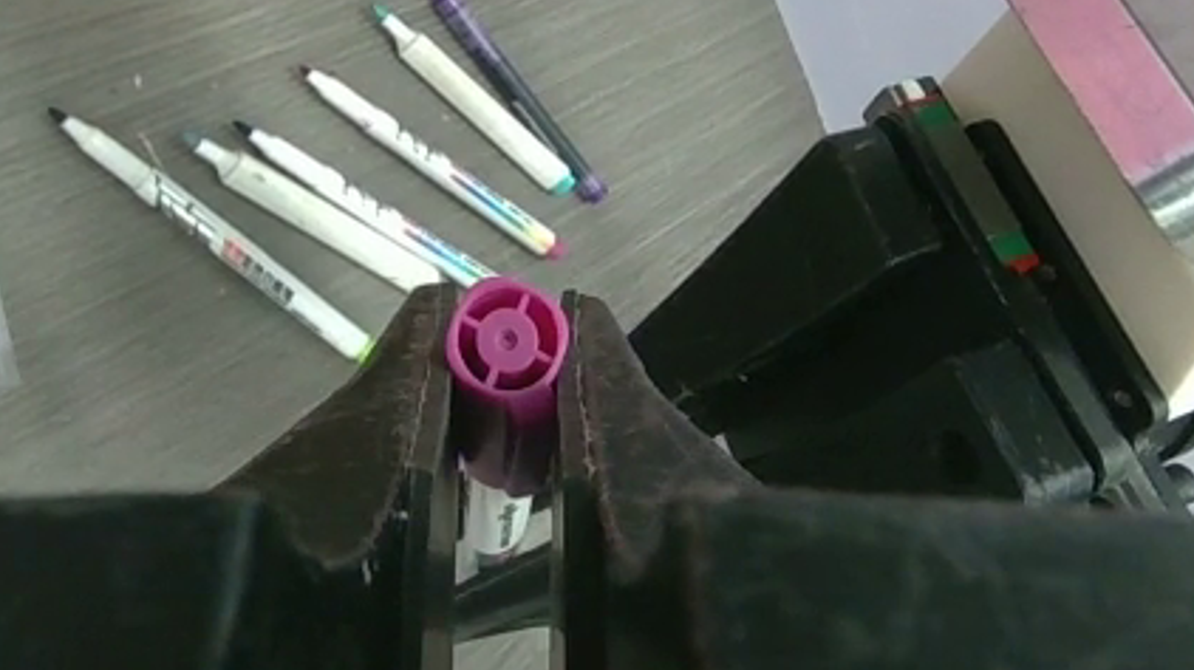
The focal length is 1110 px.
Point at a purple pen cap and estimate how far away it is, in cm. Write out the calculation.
Position in the image: (507, 329)
Edges: (454, 378), (555, 392)
Size in the image = √((555 - 454)² + (392 - 378)²) = 102 px
Actual size ≈ 1.0 cm
Depth = focal length · actual size / size in the image = 1110 · 1.0 / 102 = 10.9 cm
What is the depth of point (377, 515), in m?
0.08
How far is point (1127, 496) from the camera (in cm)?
15.0
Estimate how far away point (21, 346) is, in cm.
31.6
